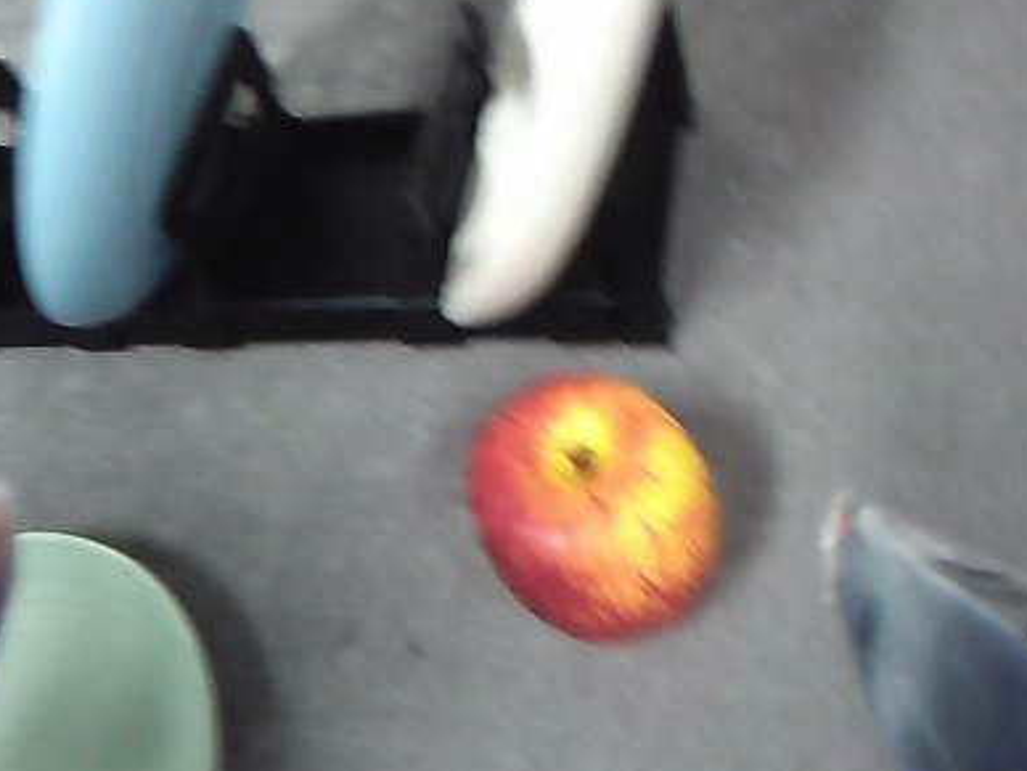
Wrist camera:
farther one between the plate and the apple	The plate.
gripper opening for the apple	6.6cm.
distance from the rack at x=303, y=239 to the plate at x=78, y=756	21.8cm.
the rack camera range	50.9cm.
